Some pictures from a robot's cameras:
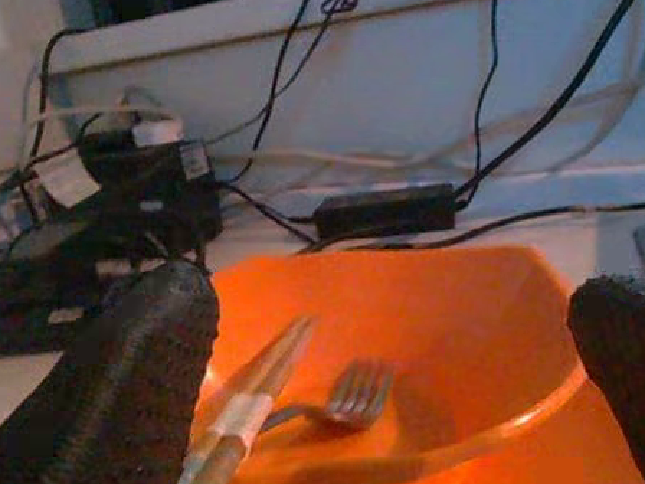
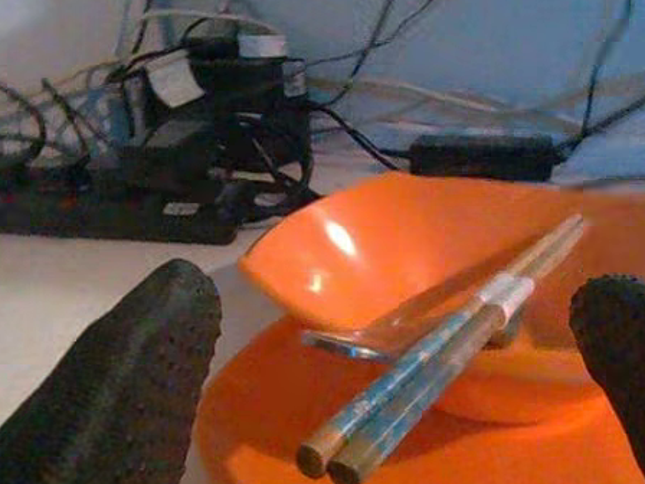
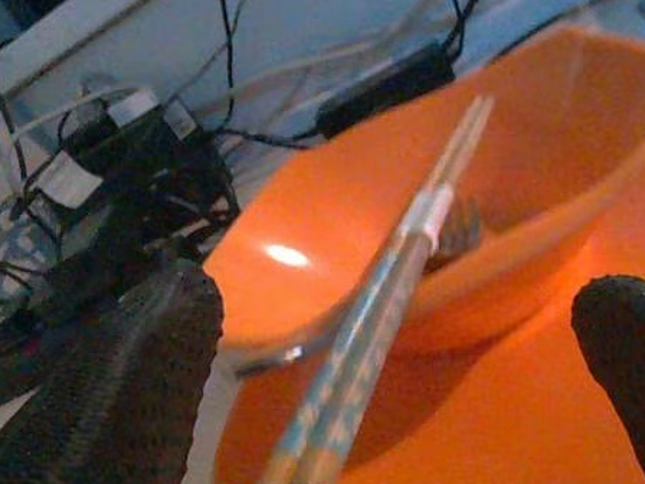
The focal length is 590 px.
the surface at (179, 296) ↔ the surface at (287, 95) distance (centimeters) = 52
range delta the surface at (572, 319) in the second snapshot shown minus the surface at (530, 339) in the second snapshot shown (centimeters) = -15
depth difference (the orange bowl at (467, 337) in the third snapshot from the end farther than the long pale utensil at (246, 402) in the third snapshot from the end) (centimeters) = 9
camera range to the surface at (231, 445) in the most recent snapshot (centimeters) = 20
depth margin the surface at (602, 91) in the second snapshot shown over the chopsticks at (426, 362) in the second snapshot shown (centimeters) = 36
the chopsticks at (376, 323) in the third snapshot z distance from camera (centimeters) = 12
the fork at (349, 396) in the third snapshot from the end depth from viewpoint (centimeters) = 26
